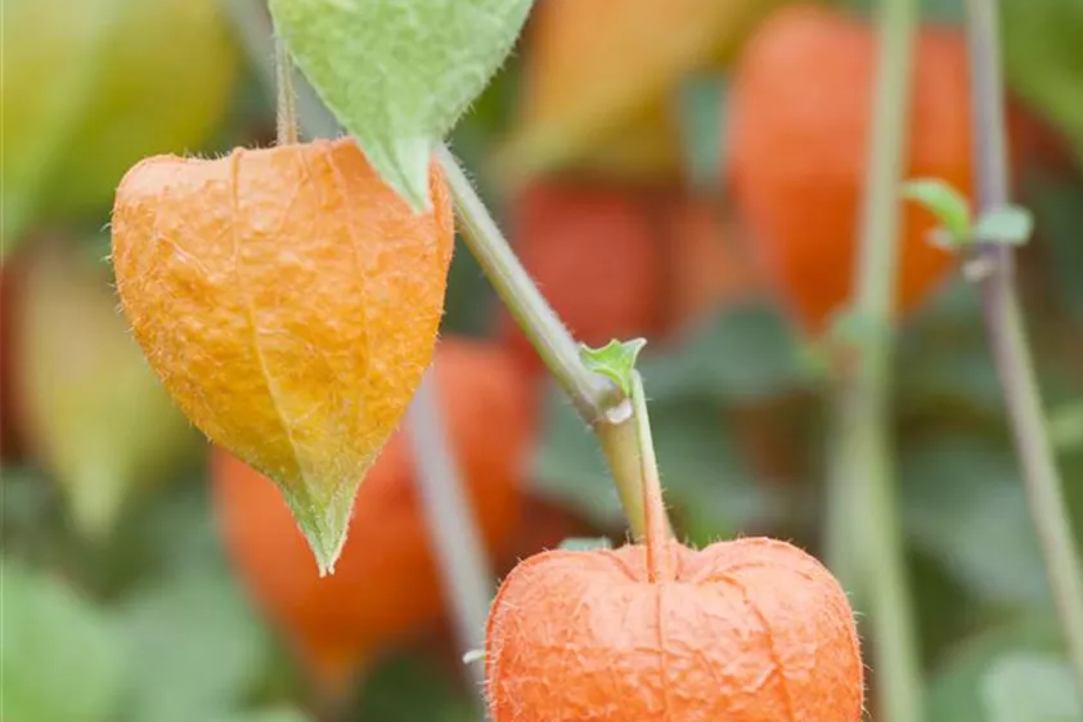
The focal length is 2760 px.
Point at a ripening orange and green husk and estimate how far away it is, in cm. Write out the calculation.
Position in the image: (286, 308)
Edges: (220, 161), (340, 551)
Span in the image = sqrt((340 - 220)**2 + (551 - 161)**2) = 408 px
Real span ~ 4.9 cm
Depth = focal length * real span / span in the image = 2760 * 4.9 / 408 = 33.1 cm
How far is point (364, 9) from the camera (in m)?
0.323
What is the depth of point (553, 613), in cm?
34.0
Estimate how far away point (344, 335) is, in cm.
33.0
